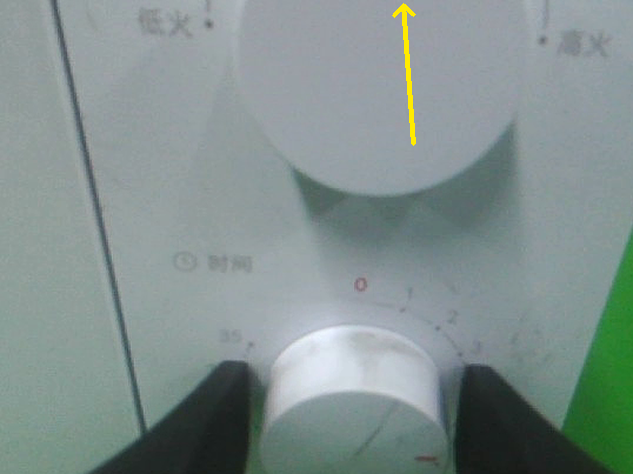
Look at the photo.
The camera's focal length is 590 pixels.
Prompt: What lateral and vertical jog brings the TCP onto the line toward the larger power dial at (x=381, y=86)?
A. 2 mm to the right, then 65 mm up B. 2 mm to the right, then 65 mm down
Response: A. 2 mm to the right, then 65 mm up

